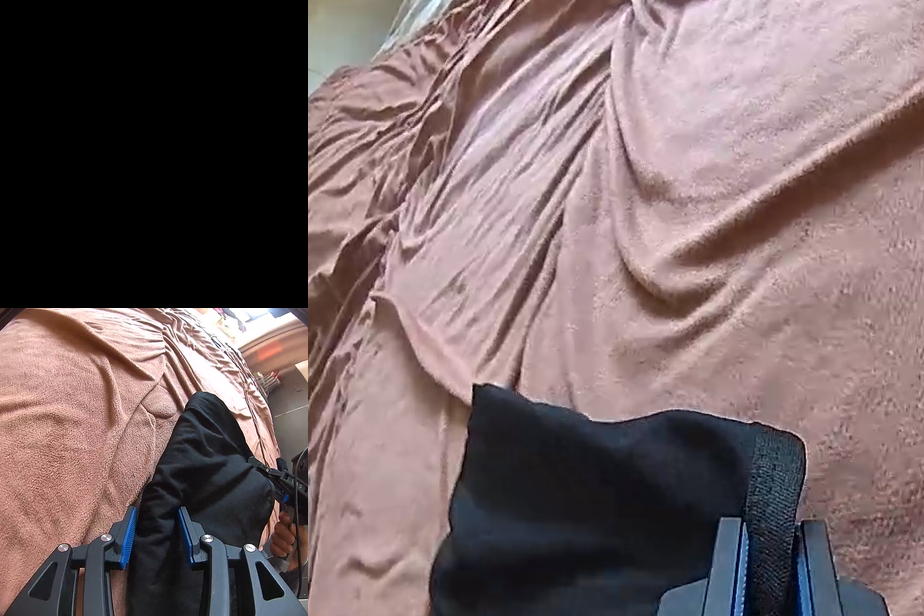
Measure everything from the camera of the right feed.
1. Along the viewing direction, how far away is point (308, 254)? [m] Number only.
0.649
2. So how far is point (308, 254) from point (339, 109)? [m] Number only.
0.296
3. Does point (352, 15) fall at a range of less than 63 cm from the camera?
No.
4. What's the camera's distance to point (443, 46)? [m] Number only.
0.735
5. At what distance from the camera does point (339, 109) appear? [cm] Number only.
82.3
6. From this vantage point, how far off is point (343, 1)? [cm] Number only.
137.4
